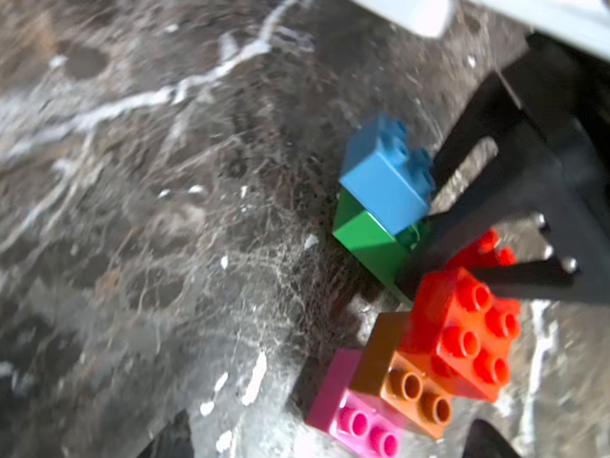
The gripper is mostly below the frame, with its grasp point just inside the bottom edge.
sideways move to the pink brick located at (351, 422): 1.2 centimeters to the right.
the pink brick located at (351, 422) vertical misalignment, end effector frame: 4.4 centimeters down.
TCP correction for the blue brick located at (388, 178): 2.5 centimeters to the right, 3.1 centimeters up.
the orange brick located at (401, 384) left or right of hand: Right.
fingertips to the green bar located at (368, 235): 2.0 centimeters to the right, 0.5 centimeters up, 8.1 centimeters forward.
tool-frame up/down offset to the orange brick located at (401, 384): 2.5 centimeters down.
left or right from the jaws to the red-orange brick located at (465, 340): Right.
